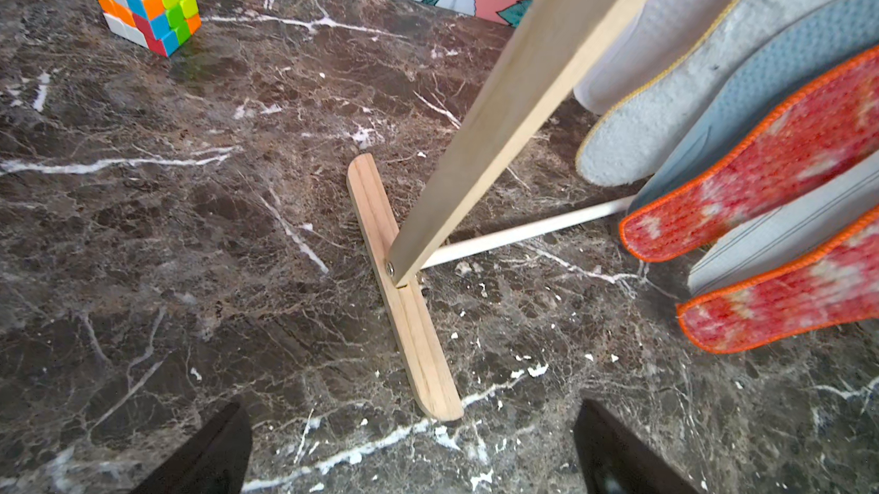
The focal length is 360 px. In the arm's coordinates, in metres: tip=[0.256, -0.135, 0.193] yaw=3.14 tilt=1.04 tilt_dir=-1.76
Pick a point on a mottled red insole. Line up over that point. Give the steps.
Mottled red insole: at (824, 129)
Spot straight below the gripper: (328, 435)
Gap right in the image ≈ 0.291 m
Gap up in the image ≈ 0.165 m
Image right, in the arm's axes = (cos(yaw), sin(yaw)) = (cos(3.14), sin(3.14)) = (-1.000, 0.002)
Image up, in the arm's axes = (-sin(yaw), cos(yaw)) = (-0.002, -1.000)
Move = gap right × image right + gap up × image up = 0.291 × (-1.000, 0.002) + 0.165 × (-0.002, -1.000) = (-0.291, -0.164) m
Goal = tip + move = (0.256, -0.135) + (-0.291, -0.164) = (-0.035, -0.299) m
Length of the move = √((-0.291)² + (-0.164)²) = 0.334 m
Already lined up (within 0.02 m)? 0.334 ≥ 0.02, so no
